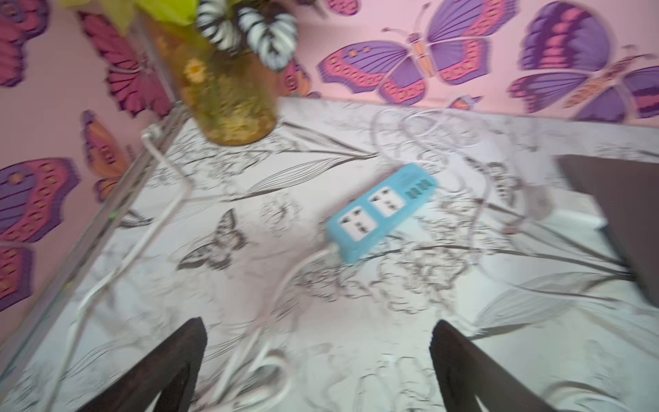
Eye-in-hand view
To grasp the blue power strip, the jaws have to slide right.
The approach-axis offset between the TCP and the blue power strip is 6.8 inches.
